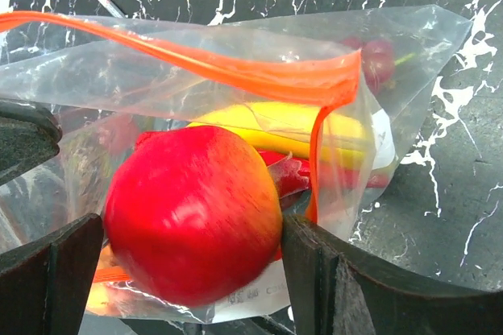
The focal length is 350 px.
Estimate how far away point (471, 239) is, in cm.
25.2
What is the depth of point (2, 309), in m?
0.075
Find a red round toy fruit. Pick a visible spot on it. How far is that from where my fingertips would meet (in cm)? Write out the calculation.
Where the fingertips would meet: at (190, 221), depth ≈ 14.9 cm
Red round toy fruit: at (193, 217), depth ≈ 11.8 cm
Forward = object depth - fingertip depth = 11.8 - 14.9 = -3.1 cm
Right of the fingertips ≈ 0.3 cm
Down from the fingertips ≈ -0.5 cm
Total distance = sqrt(forward^2 + right^2 + down^2) = sqrt((-3.1)^2 + 0.3^2 + (-0.5)^2) = 3.2 cm
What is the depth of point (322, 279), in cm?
9.9
